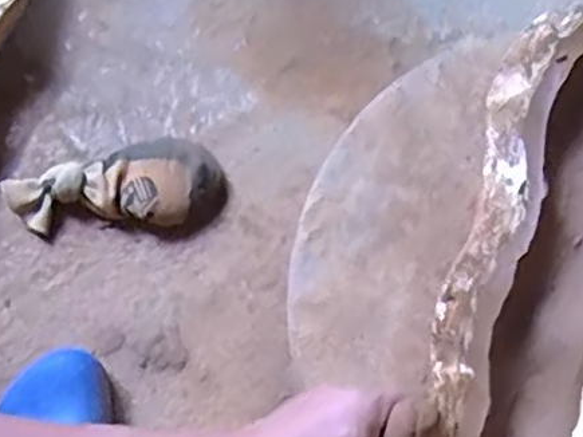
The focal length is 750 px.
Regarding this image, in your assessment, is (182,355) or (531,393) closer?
(531,393)

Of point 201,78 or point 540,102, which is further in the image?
point 201,78

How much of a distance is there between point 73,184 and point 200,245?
0.146m

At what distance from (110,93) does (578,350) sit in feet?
1.951

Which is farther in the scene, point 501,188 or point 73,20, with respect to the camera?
point 73,20

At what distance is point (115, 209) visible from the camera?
2.585 ft

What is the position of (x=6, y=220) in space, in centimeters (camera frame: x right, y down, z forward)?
(-29.8, 0.2, 79.2)

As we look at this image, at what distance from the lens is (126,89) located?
84.7 centimetres

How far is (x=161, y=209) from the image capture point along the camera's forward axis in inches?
30.67

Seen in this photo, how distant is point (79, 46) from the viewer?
0.860 meters

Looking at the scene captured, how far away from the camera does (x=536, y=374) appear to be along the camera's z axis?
18.16 inches

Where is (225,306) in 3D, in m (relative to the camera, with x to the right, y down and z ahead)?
(-0.068, 0.091, 0.785)

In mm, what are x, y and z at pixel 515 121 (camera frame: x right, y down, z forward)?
(142, -62, 476)

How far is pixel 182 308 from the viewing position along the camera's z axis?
77.8cm

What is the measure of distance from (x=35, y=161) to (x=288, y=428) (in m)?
0.545

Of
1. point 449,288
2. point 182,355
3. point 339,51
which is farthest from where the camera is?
point 339,51

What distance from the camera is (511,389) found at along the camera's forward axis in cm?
46.3

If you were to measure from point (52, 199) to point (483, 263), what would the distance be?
1.673 ft

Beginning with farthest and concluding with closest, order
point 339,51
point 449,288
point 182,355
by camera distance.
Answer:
point 339,51, point 182,355, point 449,288

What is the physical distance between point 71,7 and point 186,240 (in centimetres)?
30.9

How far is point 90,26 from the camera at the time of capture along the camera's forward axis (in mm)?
860

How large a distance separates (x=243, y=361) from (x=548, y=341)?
38.5cm

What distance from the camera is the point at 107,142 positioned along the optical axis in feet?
2.756
